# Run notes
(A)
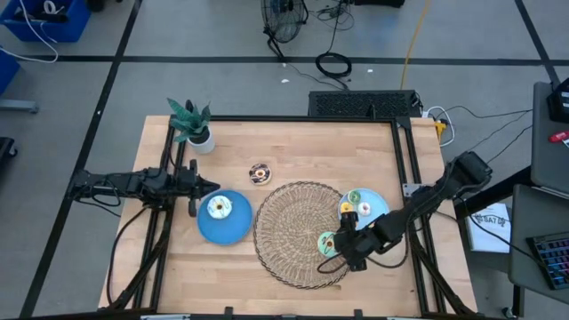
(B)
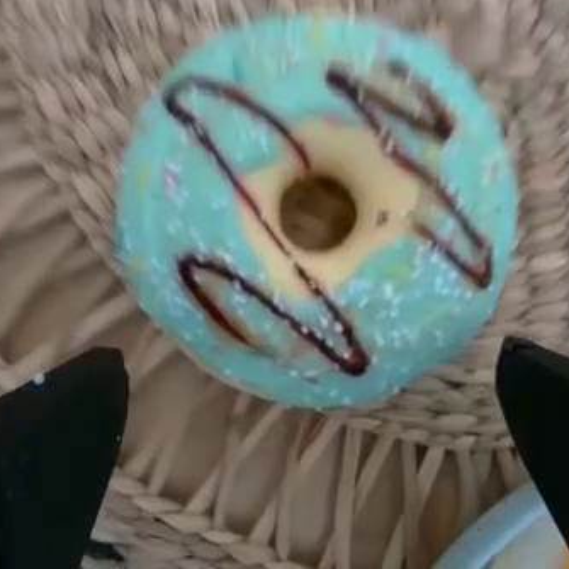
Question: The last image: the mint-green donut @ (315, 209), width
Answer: 7.8 centimeters

